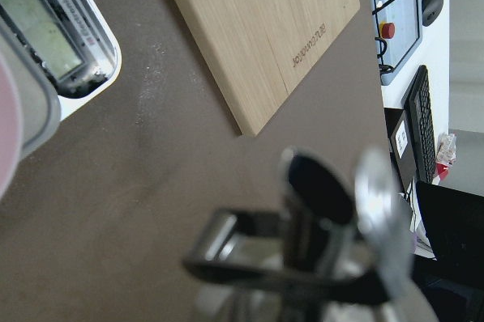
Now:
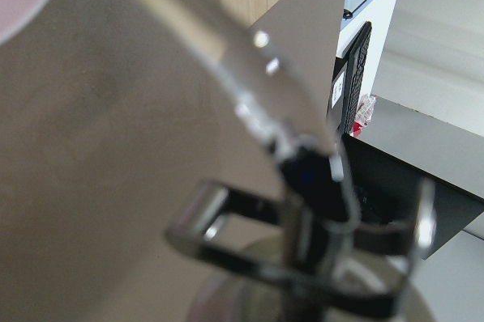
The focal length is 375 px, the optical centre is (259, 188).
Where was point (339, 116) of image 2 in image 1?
[412, 164]
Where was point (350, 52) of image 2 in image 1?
[409, 99]
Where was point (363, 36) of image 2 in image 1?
[420, 80]
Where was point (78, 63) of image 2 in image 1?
[120, 185]
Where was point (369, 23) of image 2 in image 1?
[423, 66]
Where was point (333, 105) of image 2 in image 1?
[401, 155]
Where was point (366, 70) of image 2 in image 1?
[435, 110]
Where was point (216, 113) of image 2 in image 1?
[262, 195]
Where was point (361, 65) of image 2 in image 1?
[427, 107]
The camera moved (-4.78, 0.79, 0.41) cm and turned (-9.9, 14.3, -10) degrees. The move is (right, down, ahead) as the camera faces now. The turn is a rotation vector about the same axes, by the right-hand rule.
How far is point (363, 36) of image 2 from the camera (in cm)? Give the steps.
Match in image 1: (420, 80)
Lens distortion: small
With the camera's turn undone = (420, 80) rotated by (9.9, -14.3, 10) degrees = (345, 39)
Shift in x = 345 - 363 = -18 px
Pixels from centre = 345 - 259 = 86 px
Depth = (focal length * move right - pixels from centre * move ahead) / shift = (375 * (-4.78) - 86 * 0.41) / (-18) = (-1792.5 - 35.26) / (-18) = -1827.76 / (-18) = 101.5 cm
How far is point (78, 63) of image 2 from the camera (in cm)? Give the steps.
Match in image 1: (120, 185)
Lens distortion: small
With the camera's turn undone = (120, 185) rotated by (9.9, -14.3, 10) degrees = (4, 77)
Shift in x = 4 - 78 = -74 px
Pixels from centre = 4 - 259 = -255 px
Depth = (focal length * move right - pixels from centre * move ahead) / shift = (375 * (-4.78) - (-255) * 0.41) / (-74) = (-1792.5 - (-104.55)) / (-74) = -1687.95 / (-74) = 22.8 cm
